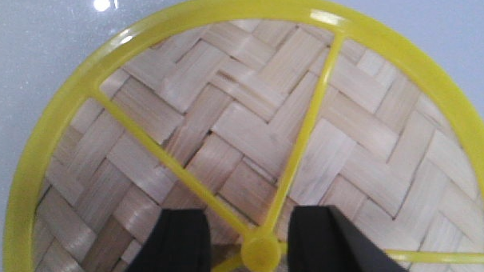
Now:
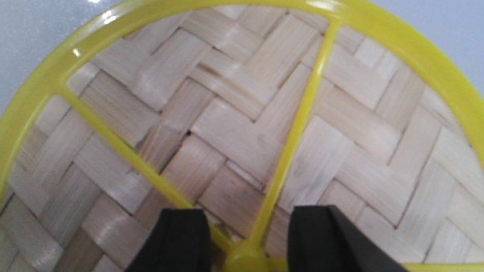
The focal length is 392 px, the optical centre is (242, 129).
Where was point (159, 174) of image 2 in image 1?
[183, 168]
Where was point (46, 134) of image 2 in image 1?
[81, 133]
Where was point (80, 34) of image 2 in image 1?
[111, 43]
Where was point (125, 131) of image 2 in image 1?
[153, 130]
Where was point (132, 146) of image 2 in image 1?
[160, 143]
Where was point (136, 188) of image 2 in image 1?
[163, 180]
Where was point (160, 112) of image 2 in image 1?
[184, 113]
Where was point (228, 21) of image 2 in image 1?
[243, 33]
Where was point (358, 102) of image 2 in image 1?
[360, 106]
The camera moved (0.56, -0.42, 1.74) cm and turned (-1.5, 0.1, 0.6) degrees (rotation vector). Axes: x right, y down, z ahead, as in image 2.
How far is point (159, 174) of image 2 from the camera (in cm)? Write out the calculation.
Match in image 1: (183, 168)
Lens distortion: small
Corrected for the turn = (183, 168) rotated by (1.5, -0.1, -0.6) degrees = (183, 158)
Parallax in x = 183 - 159 = 24 px
Pixels from centre = 183 - 242 = -59 px
Depth = (focal length * move right - pixels from centre * move ahead) / parallax = (392 * 0.56 - (-59) * 1.74) / 24 = (219.52 - (-102.66)) / 24 = 322.18 / 24 = 13.4 cm
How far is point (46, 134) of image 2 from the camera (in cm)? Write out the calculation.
Match in image 1: (81, 133)
Lens distortion: small
Corrected for the turn = (81, 133) rotated by (1.5, -0.1, -0.6) degrees = (80, 124)
Parallax in x = 80 - 46 = 34 px
Pixels from centre = 80 - 242 = -162 px
Depth = (focal length * move right - pixels from centre * move ahead) / parallax = (392 * 0.56 - (-162) * 1.74) / 34 = (219.52 - (-281.88)) / 34 = 501.4 / 34 = 14.7 cm
